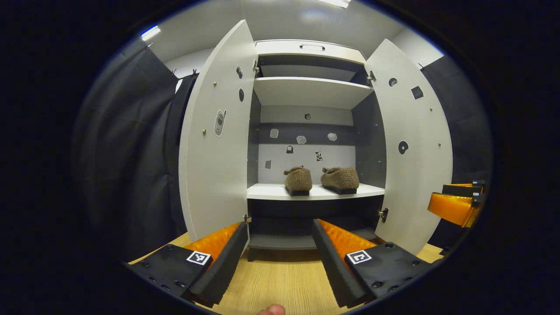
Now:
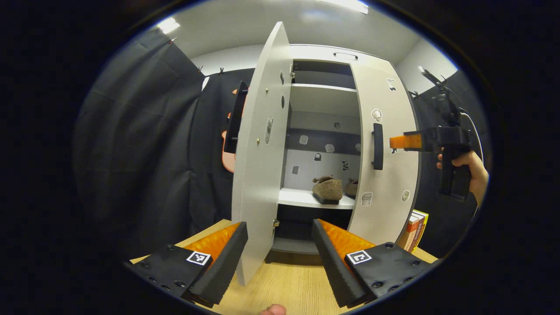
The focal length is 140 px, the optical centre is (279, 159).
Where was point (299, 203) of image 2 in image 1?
[269, 197]
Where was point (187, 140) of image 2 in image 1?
[162, 143]
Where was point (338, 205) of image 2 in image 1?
[309, 196]
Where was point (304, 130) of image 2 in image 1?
[274, 124]
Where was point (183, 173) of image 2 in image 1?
[162, 177]
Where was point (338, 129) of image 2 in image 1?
[309, 120]
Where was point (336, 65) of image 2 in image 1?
[303, 57]
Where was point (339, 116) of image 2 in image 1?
[310, 107]
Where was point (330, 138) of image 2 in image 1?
[301, 130]
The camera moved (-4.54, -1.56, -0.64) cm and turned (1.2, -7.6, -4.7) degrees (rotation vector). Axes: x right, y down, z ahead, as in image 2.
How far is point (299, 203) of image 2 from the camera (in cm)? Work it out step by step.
In image 1: (269, 197)
Lens distortion: too large to triangulate
Depth by eye ~ 40.4 cm
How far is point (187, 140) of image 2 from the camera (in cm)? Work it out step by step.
In image 1: (162, 143)
Lens distortion: too large to triangulate
Depth by eye ~ 79.9 cm
